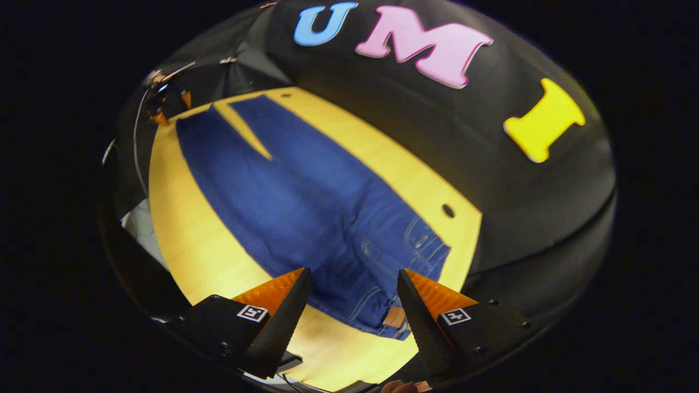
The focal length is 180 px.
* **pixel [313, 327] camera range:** 18.4 centimeters.
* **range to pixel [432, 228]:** 37.1 centimeters.
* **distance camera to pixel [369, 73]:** 37.7 centimeters.
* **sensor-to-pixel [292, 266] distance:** 22.8 centimeters.
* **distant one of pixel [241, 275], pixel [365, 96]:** Pixel [365, 96].
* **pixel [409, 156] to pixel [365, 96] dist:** 25.9 centimeters.
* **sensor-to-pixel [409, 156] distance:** 51.0 centimeters.
